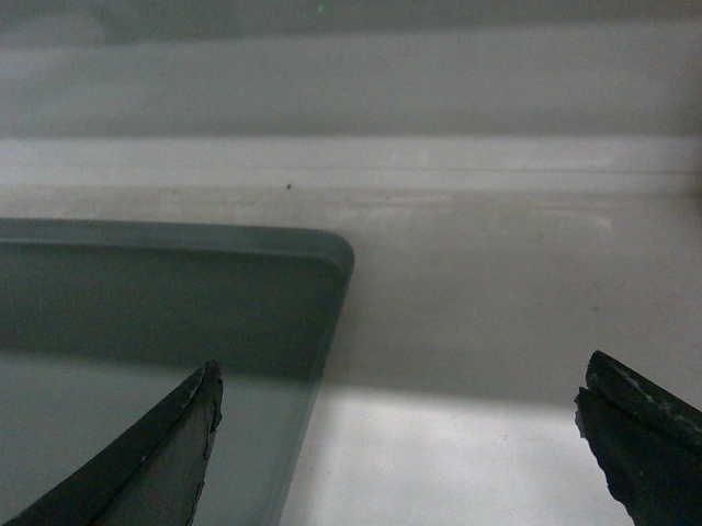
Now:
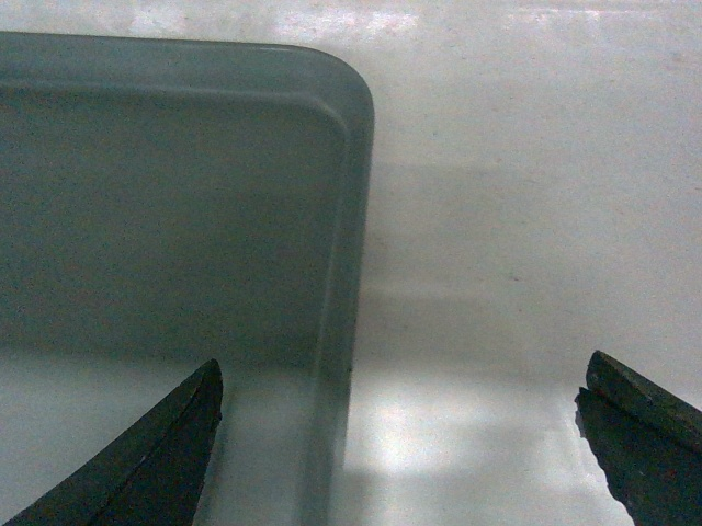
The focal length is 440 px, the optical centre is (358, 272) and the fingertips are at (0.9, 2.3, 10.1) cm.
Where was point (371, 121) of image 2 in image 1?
[353, 265]
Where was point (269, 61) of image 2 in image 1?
[302, 237]
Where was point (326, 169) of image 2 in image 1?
[327, 288]
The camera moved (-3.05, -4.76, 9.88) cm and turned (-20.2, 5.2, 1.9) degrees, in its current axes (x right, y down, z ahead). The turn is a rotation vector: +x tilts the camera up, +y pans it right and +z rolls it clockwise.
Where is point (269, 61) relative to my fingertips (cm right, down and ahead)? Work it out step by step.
Same point in image 1: (302, 237)
Lens distortion: small, but there's too little parallax to triangulate reliably
Depth by eye ~ 15.8 cm
Right of the camera = (x - centre x) * depth / focal length = (269 - 358) * 15.8 / 440 = -3.2 cm
Down from the camera = (y - centre y) * depth / focal length = (61 - 272) * 15.8 / 440 = -7.6 cm
Offset = (right, down, depth) - fingertips = (-3.2, -7.6, 15.8) - (0.9, 2.3, 10.1) = (-4.1, -9.9, 5.7) cm
Between the fingers? no
